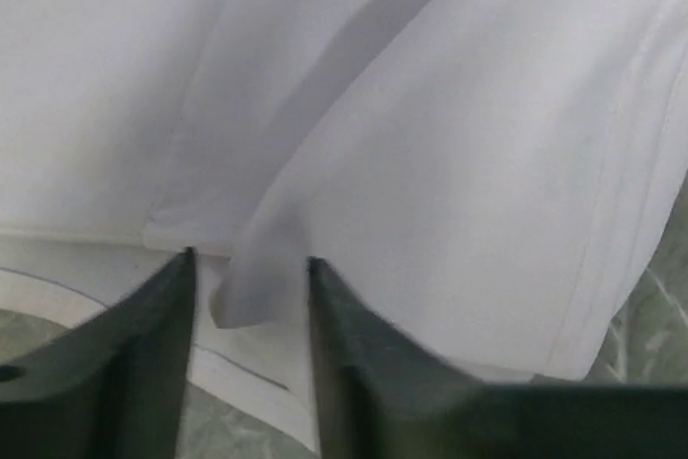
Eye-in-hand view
How far across, left or right, is the white cloth near (434, 62) from the jaws?
Best guess: 4.6 cm to the right.
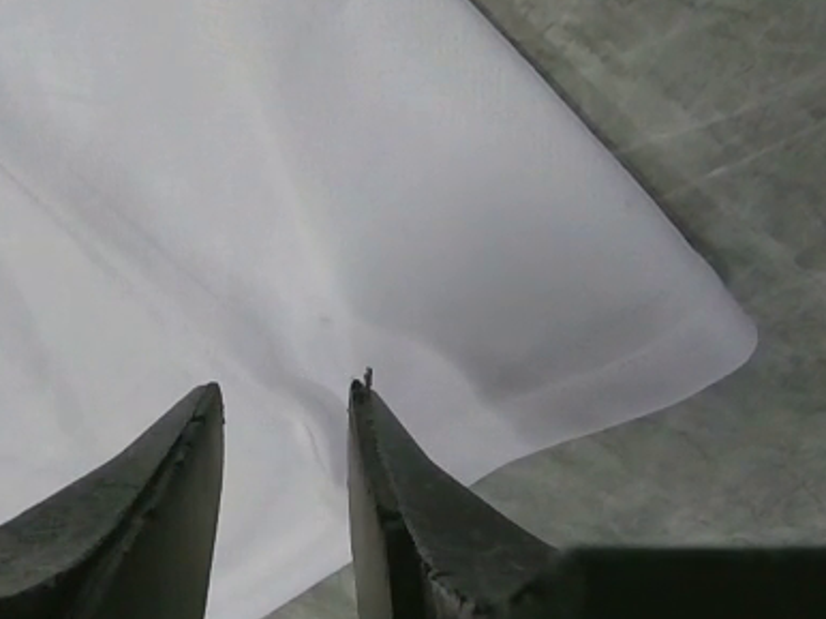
How far across, left or right, is the white fabric near (46, 112) from the jaws?
Best guess: 5.3 cm to the left.
